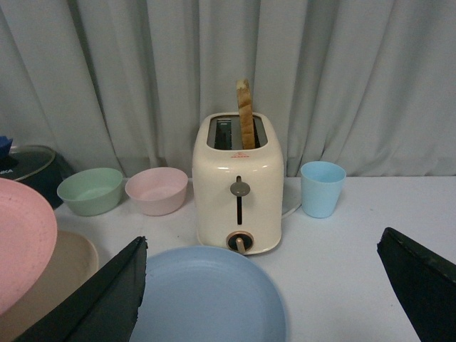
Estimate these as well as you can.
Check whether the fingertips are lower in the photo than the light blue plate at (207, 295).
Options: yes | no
no
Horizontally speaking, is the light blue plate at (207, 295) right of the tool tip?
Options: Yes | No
No
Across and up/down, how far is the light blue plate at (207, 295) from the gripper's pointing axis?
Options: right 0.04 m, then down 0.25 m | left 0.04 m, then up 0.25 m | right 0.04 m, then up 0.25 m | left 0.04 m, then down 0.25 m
left 0.04 m, then down 0.25 m
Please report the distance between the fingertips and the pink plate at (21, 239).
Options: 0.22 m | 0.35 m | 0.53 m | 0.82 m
0.35 m
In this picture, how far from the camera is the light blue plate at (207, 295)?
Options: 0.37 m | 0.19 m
0.37 m
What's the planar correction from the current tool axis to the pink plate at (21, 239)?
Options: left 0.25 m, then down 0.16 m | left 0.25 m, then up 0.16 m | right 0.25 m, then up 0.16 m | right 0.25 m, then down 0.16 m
left 0.25 m, then down 0.16 m
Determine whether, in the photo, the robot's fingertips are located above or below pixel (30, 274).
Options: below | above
above
